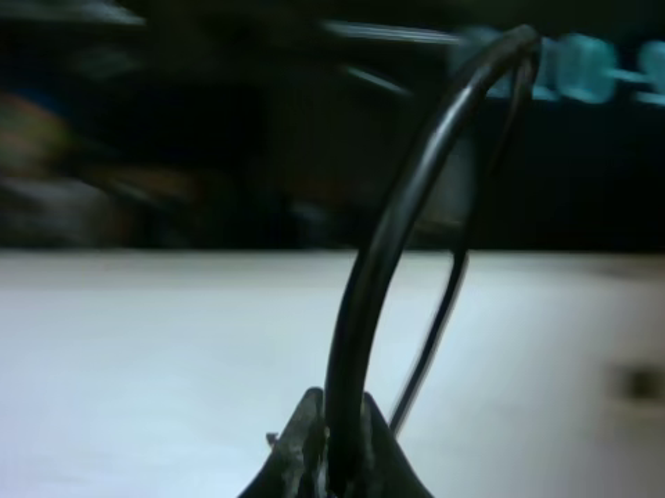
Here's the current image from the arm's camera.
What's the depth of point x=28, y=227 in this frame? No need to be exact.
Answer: Roughly 23 in from the viewpoint.
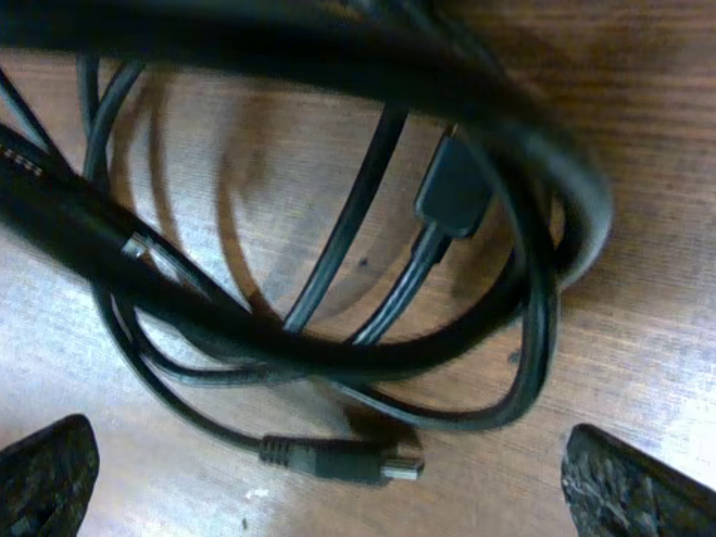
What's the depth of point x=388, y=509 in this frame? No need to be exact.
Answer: Roughly 7 in from the viewpoint.
